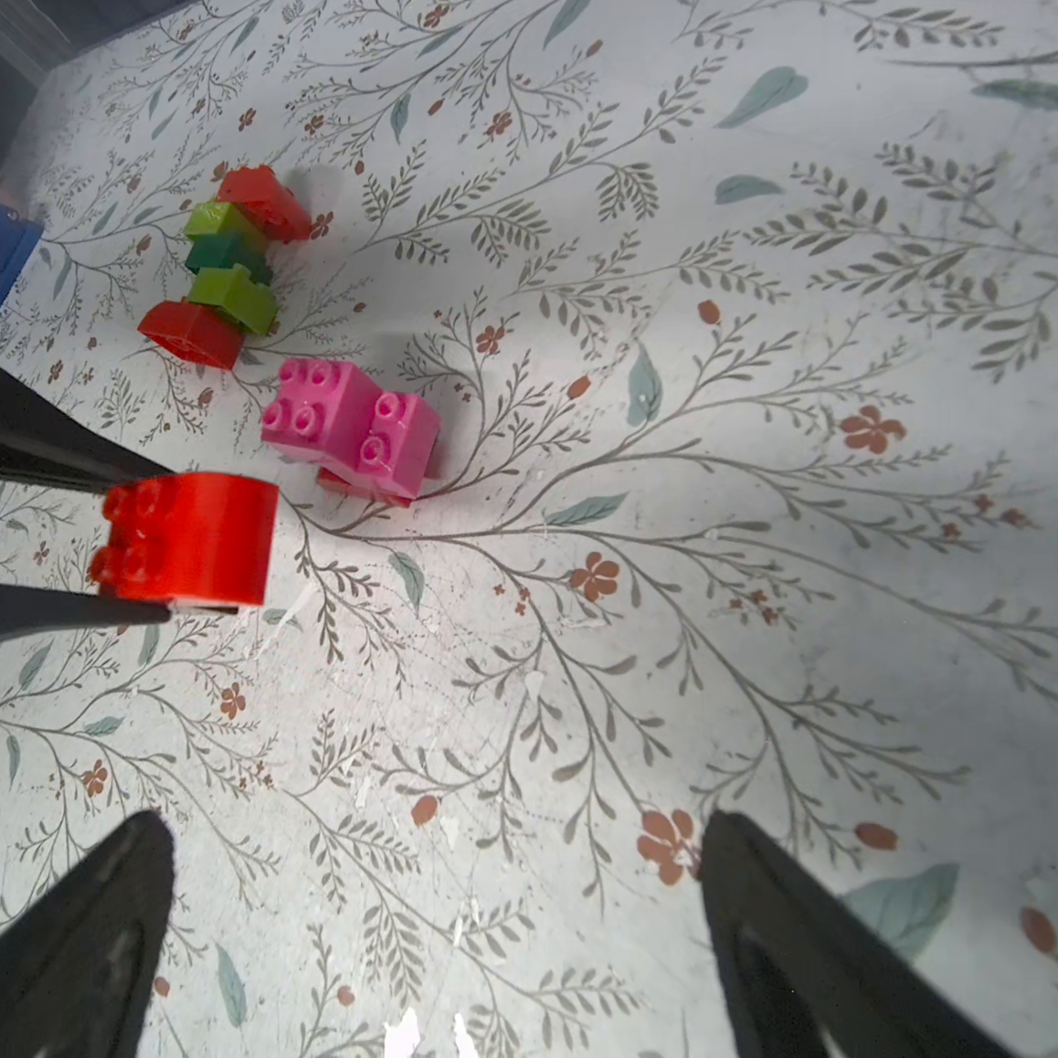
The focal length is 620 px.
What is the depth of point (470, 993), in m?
0.186
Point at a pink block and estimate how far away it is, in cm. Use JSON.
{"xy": [407, 424], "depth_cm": 21.9}
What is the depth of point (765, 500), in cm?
19.0
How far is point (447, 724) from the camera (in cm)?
21.7
